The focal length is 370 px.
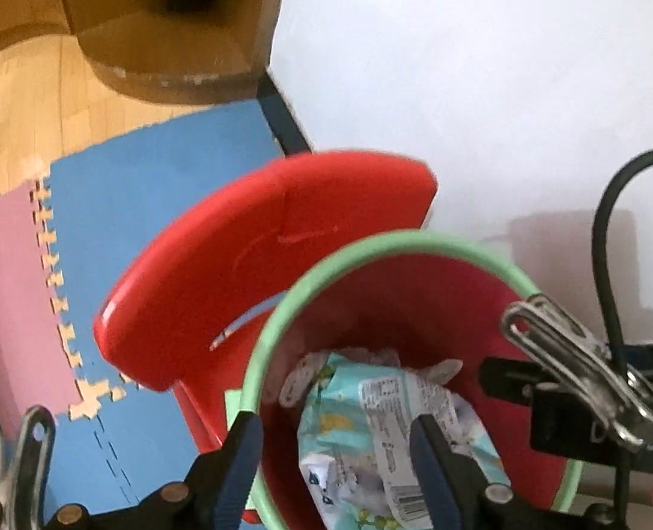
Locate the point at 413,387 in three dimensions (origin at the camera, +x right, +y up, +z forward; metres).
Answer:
(0.074, -0.103, 0.293)

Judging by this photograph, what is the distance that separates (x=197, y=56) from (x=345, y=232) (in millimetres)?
704

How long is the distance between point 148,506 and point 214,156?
782mm

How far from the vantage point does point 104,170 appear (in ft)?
2.30

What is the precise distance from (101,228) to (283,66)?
48.6 cm

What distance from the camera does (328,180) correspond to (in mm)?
247

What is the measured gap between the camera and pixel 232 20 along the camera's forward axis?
709 mm

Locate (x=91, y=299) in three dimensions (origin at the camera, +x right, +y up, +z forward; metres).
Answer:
(-0.465, -0.050, 0.621)

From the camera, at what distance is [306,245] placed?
11.37 inches

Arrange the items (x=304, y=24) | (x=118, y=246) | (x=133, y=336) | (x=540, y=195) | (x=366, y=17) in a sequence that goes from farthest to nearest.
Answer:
(x=118, y=246), (x=304, y=24), (x=366, y=17), (x=540, y=195), (x=133, y=336)

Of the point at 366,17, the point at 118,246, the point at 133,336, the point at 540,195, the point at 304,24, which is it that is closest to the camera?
the point at 133,336

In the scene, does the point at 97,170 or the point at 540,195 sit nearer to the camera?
the point at 540,195

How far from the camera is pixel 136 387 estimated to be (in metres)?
0.60

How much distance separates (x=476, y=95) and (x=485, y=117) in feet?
0.08

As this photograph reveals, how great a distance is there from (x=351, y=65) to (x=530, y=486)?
0.53 meters

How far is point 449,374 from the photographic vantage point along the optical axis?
0.34 metres

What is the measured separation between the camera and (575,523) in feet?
0.19

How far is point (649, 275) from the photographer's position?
202mm

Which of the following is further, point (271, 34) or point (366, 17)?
point (271, 34)

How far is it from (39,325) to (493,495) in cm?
81.1

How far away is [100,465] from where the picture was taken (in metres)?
0.53

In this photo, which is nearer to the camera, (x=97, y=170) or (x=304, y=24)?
(x=304, y=24)

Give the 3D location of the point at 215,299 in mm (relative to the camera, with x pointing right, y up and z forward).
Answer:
(-85, -25, 271)
